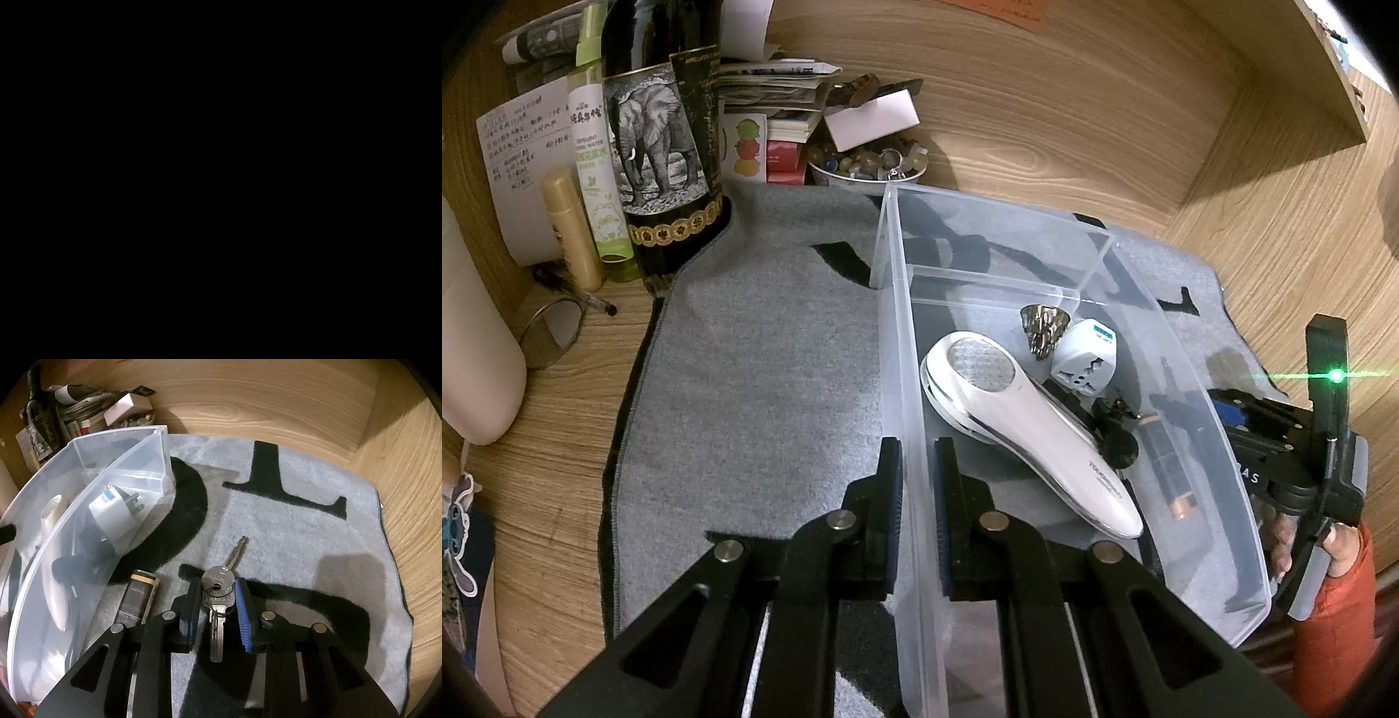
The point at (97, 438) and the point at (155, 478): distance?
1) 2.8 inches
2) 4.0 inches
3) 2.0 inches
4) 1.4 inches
2
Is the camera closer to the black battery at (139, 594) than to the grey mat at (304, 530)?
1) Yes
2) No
1
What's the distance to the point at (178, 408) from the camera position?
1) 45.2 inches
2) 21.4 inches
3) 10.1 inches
3
